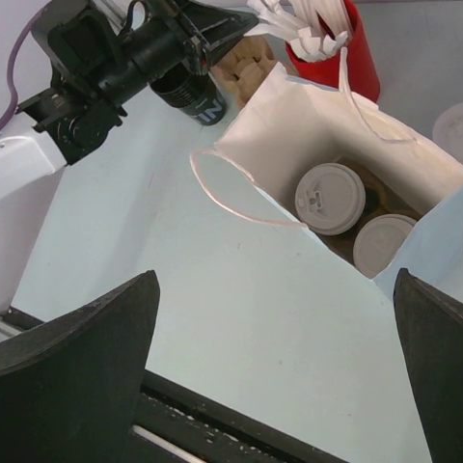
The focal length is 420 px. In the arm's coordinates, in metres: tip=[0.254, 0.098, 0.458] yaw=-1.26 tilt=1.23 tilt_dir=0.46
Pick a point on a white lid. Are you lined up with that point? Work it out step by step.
White lid: pixel (331, 195)
Where the gripper would land if lowered straight down: (404, 341)
Offset right in the picture ~ -0.063 m
Offset up in the picture ~ 0.171 m
Picture right, in the arm's axes = (cos(yaw), sin(yaw)) = (cos(-1.26), sin(-1.26)) = (0.306, -0.952)
Picture up, in the arm's axes = (-sin(yaw), cos(yaw)) = (0.952, 0.306)
Move = offset right * picture right + offset up * picture up = -0.063 * (0.306, -0.952) + 0.171 * (0.952, 0.306) = (0.144, 0.112) m
Goal = tip + move = (0.254, 0.098) + (0.144, 0.112) = (0.398, 0.210) m
Distance to move = sqrt(0.144**2 + 0.112**2) = 0.182 m
Lined up (within 0.02 m)? 0.182 >= 0.02, so no
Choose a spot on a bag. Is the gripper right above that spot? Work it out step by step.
Bag: pixel (305, 121)
Where the gripper would land if lowered straight down: (404, 341)
Offset right in the picture ~ -0.072 m
Offset up in the picture ~ 0.238 m
Picture right, in the arm's axes = (cos(yaw), sin(yaw)) = (cos(-1.26), sin(-1.26)) = (0.306, -0.952)
Picture up, in the arm's axes = (-sin(yaw), cos(yaw)) = (0.952, 0.306)
Move = offset right * picture right + offset up * picture up = -0.072 * (0.306, -0.952) + 0.238 * (0.952, 0.306) = (0.205, 0.141) m
Goal = tip + move = (0.254, 0.098) + (0.205, 0.141) = (0.459, 0.239) m
Distance to move = sqrt(0.205**2 + 0.141**2) = 0.249 m
Lined up (within 0.02 m)? 0.249 >= 0.02, so no
